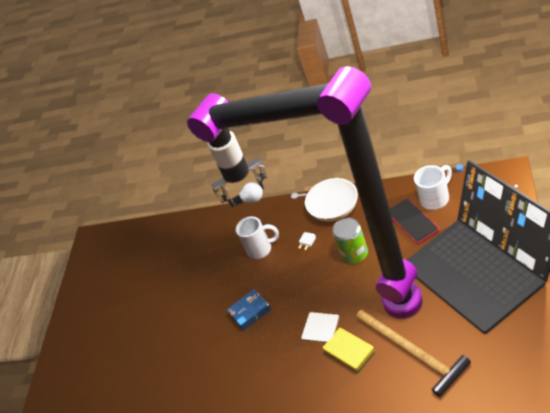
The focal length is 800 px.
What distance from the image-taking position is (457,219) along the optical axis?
83.74 inches

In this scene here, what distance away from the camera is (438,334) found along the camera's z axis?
1925 mm

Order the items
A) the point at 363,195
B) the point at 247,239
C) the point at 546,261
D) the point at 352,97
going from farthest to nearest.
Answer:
the point at 247,239 > the point at 546,261 > the point at 363,195 > the point at 352,97

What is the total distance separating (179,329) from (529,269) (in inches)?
36.38

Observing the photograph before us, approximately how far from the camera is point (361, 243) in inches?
82.72

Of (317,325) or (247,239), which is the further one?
(247,239)

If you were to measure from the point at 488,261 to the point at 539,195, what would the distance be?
3.418 ft

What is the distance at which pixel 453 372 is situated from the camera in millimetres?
1817

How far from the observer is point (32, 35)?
4890mm

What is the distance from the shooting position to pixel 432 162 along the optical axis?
3209 mm

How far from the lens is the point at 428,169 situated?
218.8 cm

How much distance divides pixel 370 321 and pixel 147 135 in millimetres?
2175

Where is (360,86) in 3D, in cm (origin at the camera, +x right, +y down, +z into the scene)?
(16.1, -22.6, 150.7)

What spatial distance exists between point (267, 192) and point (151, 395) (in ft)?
4.775

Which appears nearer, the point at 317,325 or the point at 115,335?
the point at 317,325

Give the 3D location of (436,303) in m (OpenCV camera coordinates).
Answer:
(0.400, 0.240, 1.986)

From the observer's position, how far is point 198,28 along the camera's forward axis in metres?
4.391
